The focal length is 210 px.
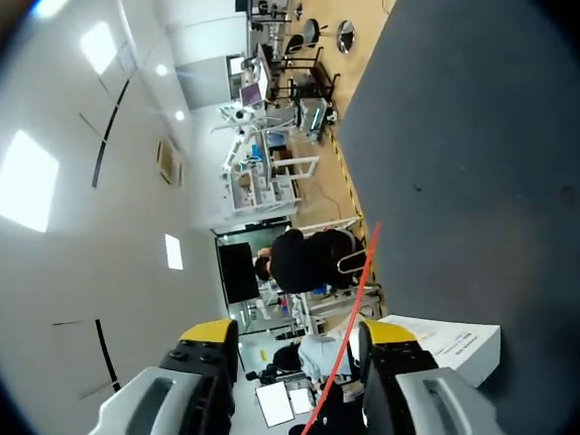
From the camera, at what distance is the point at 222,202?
187.41 inches

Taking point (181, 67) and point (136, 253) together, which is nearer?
point (136, 253)

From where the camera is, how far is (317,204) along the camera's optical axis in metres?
3.485

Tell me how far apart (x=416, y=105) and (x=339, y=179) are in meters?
2.244

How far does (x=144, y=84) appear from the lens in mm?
2401

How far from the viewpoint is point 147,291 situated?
222.5cm

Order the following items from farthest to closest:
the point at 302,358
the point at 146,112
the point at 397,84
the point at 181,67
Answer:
the point at 181,67 → the point at 146,112 → the point at 302,358 → the point at 397,84

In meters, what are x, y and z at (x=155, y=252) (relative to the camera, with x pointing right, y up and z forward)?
(-2.030, -0.498, 2.719)

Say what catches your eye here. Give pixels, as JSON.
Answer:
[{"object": "red tape", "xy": [364, 275]}]

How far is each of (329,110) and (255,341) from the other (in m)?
5.744

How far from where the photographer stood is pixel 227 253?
7.024 feet

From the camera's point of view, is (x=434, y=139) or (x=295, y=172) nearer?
(x=434, y=139)

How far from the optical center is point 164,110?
132.34 inches

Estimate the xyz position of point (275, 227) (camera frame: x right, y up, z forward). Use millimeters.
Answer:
(-402, -285, 6044)

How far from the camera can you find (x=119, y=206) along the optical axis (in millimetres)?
1930

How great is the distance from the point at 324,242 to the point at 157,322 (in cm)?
251.6

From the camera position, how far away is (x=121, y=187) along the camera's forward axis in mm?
1996

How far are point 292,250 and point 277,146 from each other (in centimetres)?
428.1
